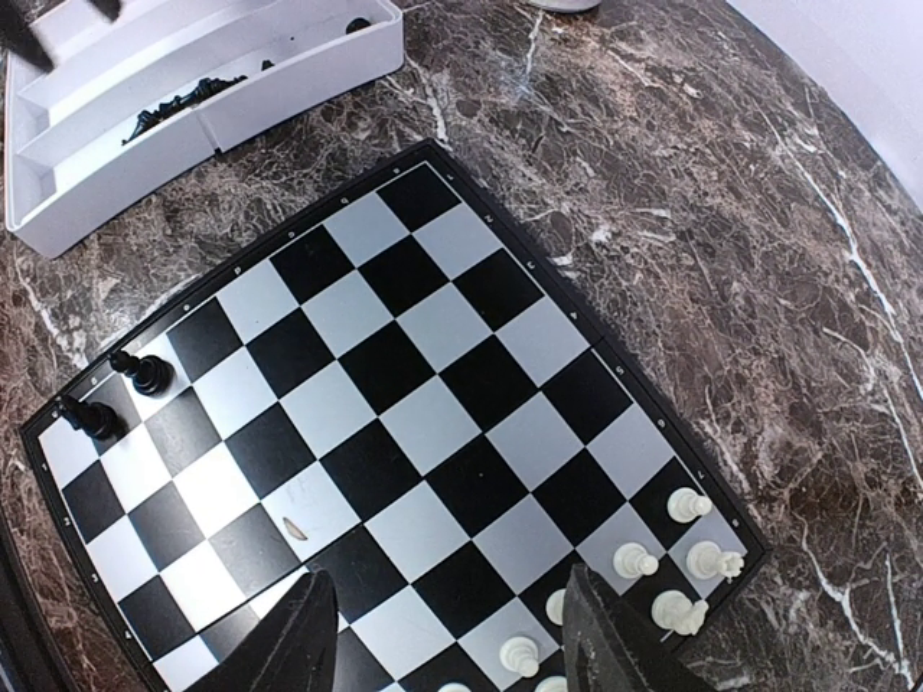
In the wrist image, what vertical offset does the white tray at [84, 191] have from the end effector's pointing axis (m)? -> up 0.073
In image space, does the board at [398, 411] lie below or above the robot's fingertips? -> above
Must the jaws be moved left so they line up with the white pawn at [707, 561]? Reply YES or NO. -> NO
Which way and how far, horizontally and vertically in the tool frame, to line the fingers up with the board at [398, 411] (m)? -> left 0.022 and down 0.027
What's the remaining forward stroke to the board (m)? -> 0.114
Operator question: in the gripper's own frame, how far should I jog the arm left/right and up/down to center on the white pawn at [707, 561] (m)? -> right 0.113 and down 0.077
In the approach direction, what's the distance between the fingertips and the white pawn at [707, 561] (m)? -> 0.063
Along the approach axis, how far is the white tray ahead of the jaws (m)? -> 0.170
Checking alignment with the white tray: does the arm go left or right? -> left
